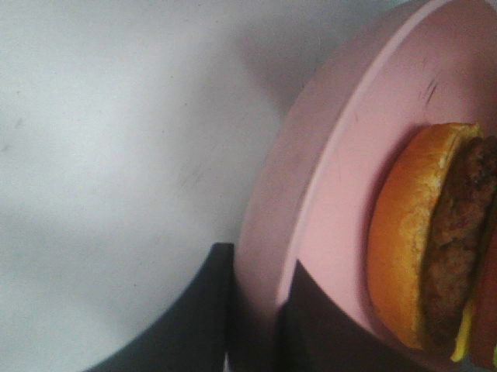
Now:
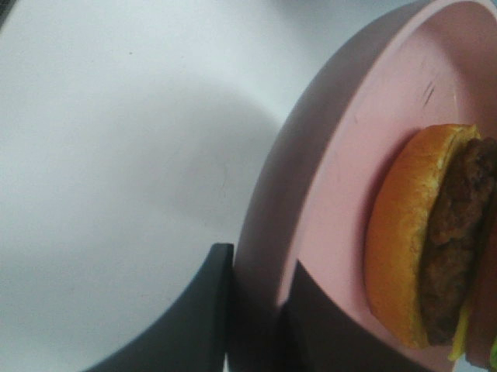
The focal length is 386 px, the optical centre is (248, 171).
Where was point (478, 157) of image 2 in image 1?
moved
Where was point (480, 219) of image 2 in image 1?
moved
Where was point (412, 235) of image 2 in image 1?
moved
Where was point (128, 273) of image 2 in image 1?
out of view
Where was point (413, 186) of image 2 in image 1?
moved
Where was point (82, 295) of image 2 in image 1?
out of view
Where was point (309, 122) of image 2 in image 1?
moved
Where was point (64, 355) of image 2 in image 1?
out of view
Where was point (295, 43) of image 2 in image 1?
out of view
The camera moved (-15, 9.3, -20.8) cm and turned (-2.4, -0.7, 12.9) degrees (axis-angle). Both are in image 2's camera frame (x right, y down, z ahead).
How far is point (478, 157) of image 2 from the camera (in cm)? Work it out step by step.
Same point in image 1: it moved, so can't triangulate
Depth by eye ≈ 14.6 cm
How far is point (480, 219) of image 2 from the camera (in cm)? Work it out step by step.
Same point in image 1: it moved, so can't triangulate
Depth by eye ≈ 13.8 cm
